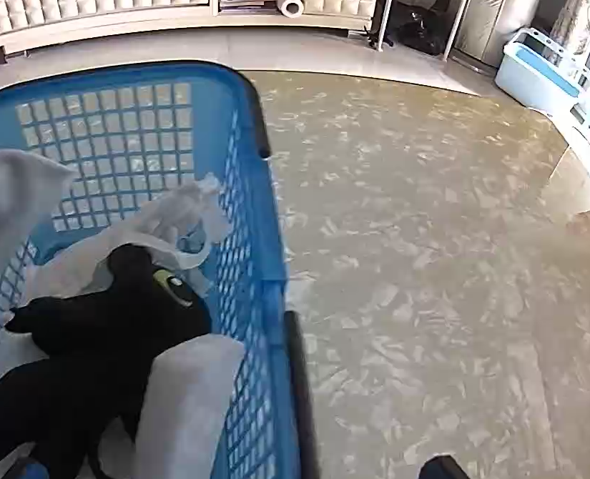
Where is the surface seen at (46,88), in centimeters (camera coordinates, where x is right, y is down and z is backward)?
(-14.6, -10.2, -23.0)

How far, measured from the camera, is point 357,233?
353mm

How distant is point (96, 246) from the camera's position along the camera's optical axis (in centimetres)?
23.5

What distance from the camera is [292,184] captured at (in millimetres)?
380

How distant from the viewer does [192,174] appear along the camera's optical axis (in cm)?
29.4

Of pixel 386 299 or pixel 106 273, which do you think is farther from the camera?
pixel 386 299

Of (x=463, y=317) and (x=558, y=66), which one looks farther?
(x=558, y=66)

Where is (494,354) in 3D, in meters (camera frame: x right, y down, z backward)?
(0.152, 0.078, -0.297)

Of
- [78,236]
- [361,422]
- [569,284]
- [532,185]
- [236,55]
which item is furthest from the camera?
[236,55]

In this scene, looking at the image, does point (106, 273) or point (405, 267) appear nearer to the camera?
point (106, 273)

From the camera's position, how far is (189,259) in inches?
9.09

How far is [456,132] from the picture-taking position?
0.48m

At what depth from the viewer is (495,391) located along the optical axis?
0.28 m

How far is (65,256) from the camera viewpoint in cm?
24.1

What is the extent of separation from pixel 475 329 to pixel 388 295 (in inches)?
2.90

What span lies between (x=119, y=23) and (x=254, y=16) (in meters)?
0.49

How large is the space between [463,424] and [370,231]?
0.17 m

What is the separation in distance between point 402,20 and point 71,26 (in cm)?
124.5

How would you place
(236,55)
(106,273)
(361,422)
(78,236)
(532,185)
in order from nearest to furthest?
(106,273)
(361,422)
(78,236)
(532,185)
(236,55)

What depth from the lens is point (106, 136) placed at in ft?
0.86

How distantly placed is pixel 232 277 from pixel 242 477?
3.81 inches

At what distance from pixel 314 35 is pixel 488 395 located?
1602 mm

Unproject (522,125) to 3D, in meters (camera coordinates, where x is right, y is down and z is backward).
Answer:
(0.311, -0.169, -0.533)
